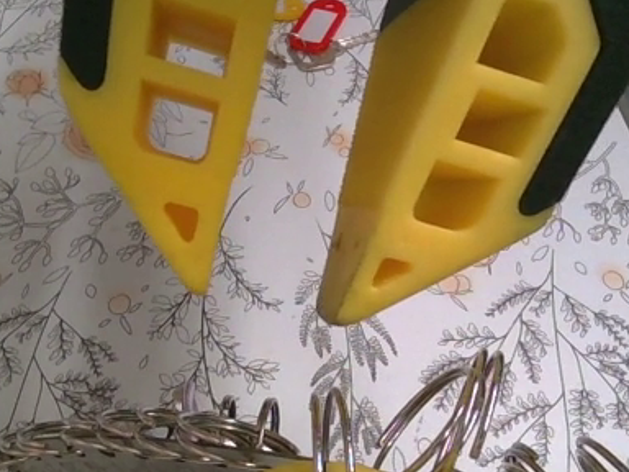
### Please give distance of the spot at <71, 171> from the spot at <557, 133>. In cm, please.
24.8 centimeters

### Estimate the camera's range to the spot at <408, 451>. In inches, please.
8.7 inches

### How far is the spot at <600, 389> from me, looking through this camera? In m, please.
0.238 meters

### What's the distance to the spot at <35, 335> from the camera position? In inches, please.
9.6 inches

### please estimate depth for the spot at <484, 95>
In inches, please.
3.5 inches

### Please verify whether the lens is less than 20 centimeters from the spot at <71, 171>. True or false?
false

